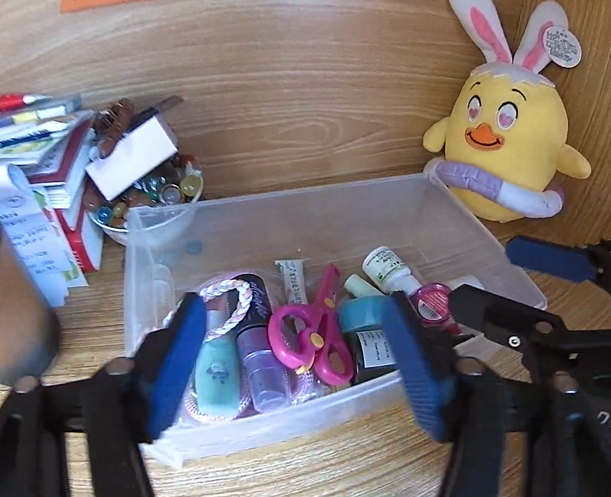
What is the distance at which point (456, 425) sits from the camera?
6.5cm

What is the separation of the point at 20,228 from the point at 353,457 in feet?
0.929

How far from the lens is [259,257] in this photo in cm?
29.2

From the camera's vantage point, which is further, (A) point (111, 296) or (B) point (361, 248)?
(B) point (361, 248)

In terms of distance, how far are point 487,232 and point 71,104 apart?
35.5cm

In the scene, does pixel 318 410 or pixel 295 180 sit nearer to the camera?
pixel 318 410

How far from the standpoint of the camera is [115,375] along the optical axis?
0.071 meters

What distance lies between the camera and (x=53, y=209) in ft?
0.667

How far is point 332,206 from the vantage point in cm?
27.5

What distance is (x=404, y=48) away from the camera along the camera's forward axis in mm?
320

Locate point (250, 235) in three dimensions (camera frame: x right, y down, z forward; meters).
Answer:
(-0.044, -0.010, 0.272)

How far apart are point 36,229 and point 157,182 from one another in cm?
11.3

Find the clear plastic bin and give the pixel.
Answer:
(471, 224)

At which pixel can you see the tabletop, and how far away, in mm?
(297, 493), 171 mm

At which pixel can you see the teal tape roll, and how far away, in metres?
(361, 313), 0.218 metres

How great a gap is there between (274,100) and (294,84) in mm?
26

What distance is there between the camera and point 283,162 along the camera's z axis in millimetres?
371

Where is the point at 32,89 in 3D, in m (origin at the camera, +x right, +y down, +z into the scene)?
(-0.252, -0.139, 0.216)

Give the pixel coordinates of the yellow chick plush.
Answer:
[506, 146]

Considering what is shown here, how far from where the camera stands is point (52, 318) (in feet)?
0.693

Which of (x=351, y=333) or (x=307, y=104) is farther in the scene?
(x=307, y=104)

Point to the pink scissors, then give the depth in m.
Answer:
(317, 338), 0.198 m
